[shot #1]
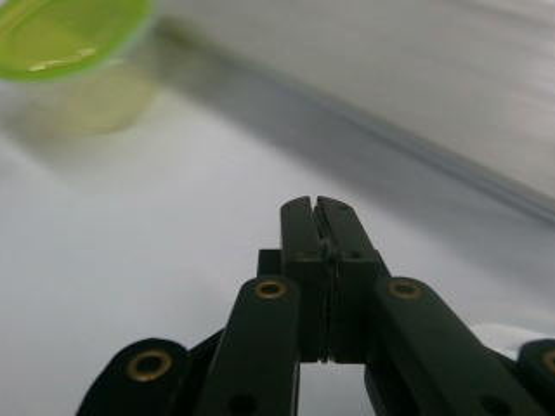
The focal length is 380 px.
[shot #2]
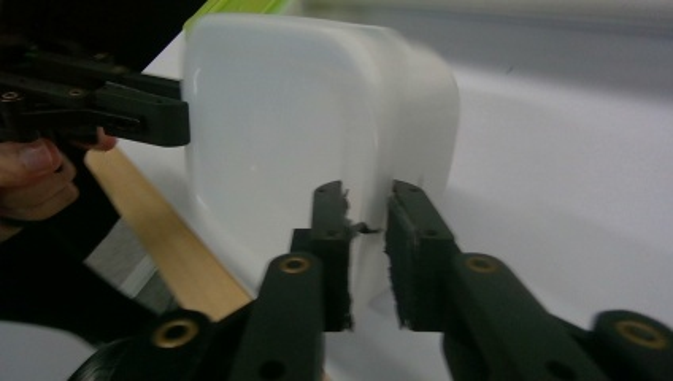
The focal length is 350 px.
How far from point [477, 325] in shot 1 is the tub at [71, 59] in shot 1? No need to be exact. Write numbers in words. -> Two hundred ninety-seven millimetres
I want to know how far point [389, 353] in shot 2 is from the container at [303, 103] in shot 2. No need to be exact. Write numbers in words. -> One hundred twenty-two millimetres
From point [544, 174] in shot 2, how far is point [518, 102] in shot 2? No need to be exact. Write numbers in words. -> Fifty-one millimetres
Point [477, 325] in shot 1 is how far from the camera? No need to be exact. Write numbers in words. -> One hundred seventy millimetres
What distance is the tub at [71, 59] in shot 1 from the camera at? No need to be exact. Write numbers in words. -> Two hundred sixty-two millimetres
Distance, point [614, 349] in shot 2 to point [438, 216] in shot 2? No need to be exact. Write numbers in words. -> Thirty-nine millimetres
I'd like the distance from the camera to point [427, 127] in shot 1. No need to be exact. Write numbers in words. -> Two hundred eleven millimetres
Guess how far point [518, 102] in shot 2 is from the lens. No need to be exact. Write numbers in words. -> Two hundred one millimetres
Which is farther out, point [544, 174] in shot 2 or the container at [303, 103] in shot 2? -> Point [544, 174] in shot 2
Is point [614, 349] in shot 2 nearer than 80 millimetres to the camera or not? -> Yes
